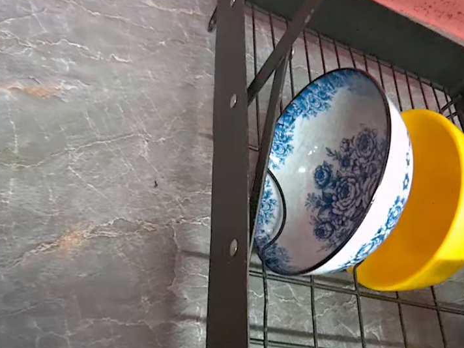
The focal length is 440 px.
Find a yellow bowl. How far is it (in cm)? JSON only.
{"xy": [435, 240], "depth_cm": 24.1}
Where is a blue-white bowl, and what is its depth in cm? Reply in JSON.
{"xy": [339, 161], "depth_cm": 29.9}
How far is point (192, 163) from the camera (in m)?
0.31
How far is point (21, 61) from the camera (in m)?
0.29
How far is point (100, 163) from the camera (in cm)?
27.9
